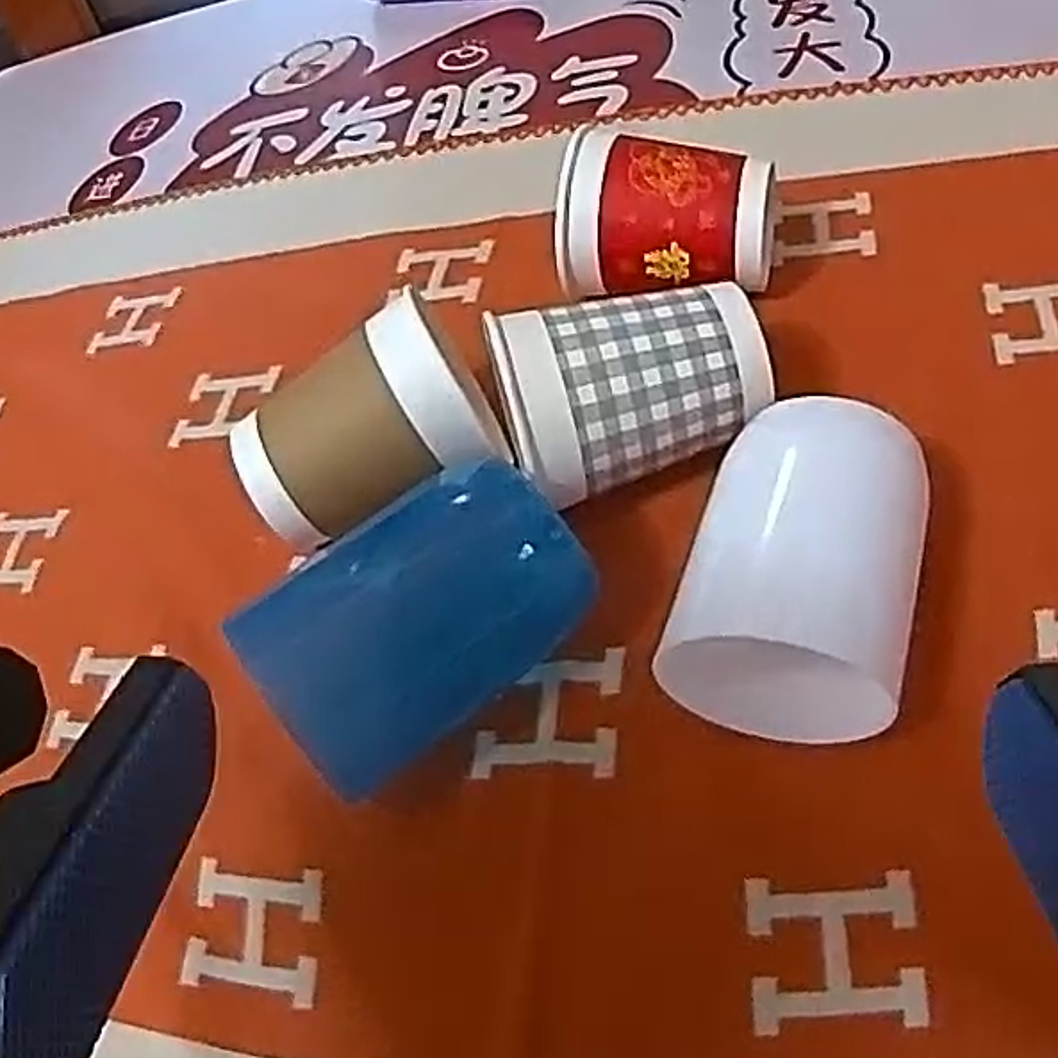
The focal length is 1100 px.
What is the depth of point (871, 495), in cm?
30.7
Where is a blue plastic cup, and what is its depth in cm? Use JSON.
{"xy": [414, 646], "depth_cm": 31.3}
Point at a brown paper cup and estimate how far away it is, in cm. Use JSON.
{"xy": [361, 446], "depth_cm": 37.3}
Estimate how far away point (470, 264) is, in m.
0.510
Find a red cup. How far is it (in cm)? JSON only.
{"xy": [664, 209], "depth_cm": 42.0}
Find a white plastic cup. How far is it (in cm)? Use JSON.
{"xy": [798, 575], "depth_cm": 28.8}
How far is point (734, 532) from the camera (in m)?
0.308
